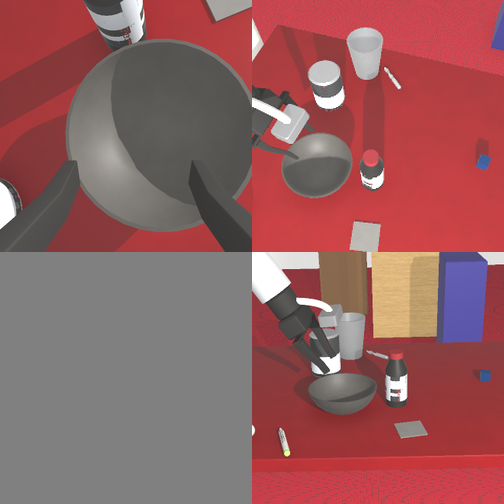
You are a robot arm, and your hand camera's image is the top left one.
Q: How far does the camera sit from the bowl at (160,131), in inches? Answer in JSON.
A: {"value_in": 7.6}
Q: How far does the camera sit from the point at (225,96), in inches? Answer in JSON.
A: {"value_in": 6.2}
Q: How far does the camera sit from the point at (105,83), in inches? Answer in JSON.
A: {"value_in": 7.0}
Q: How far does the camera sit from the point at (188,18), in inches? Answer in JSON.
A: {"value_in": 8.0}
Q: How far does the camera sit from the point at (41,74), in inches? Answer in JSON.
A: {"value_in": 9.1}
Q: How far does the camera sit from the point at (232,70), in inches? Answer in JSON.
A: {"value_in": 5.5}
